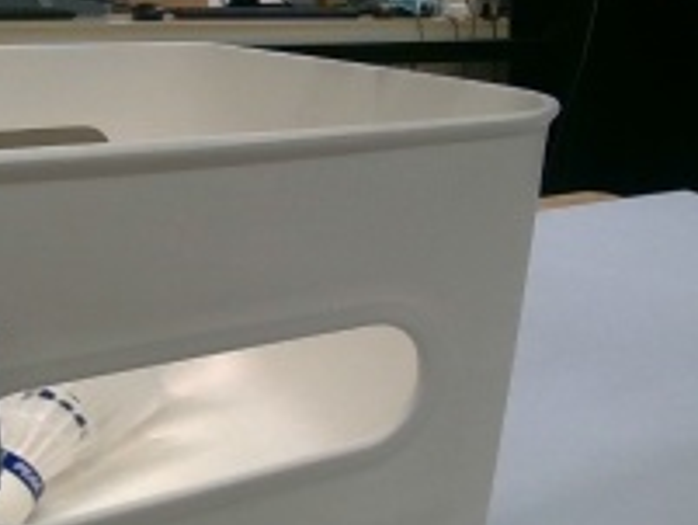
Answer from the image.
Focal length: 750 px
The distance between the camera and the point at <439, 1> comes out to 78 in.
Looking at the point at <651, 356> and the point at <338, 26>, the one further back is the point at <338, 26>.
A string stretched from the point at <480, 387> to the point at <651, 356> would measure 10 in.
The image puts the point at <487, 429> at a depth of 7 in.
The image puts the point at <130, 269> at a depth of 4 in.
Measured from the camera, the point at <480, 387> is 7 in away.
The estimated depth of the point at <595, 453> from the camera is 12 in.
